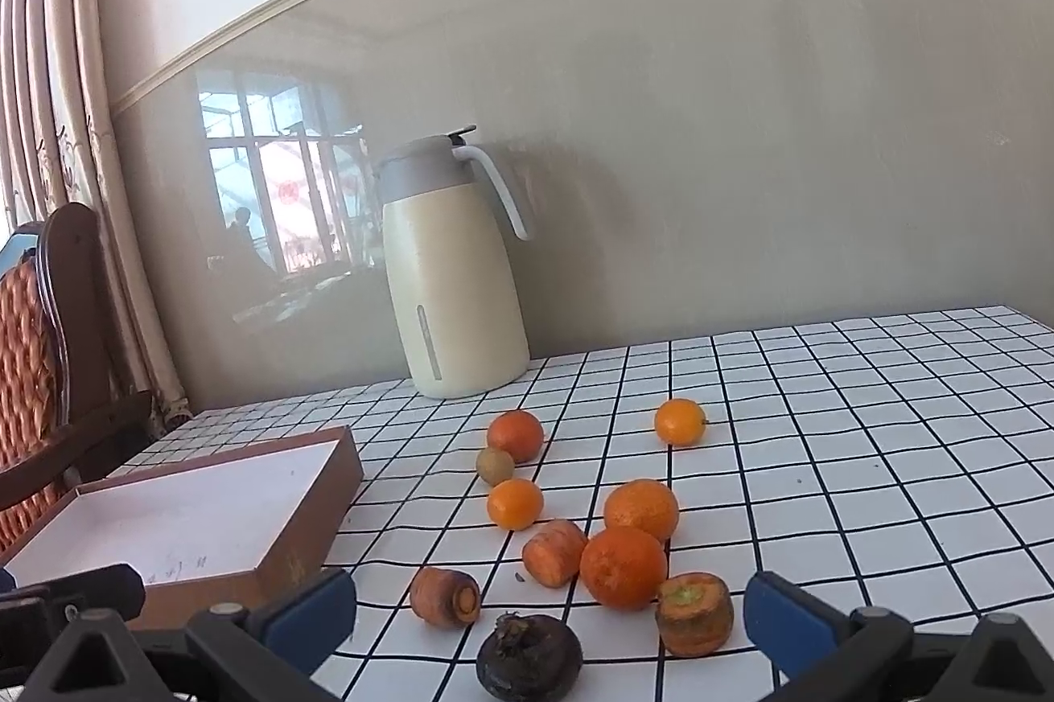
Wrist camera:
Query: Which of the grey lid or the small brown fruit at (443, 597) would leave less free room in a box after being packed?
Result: The grey lid.
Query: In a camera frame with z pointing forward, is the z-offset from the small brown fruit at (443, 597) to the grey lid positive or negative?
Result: Positive.
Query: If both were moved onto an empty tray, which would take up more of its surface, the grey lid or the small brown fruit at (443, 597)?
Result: The grey lid.
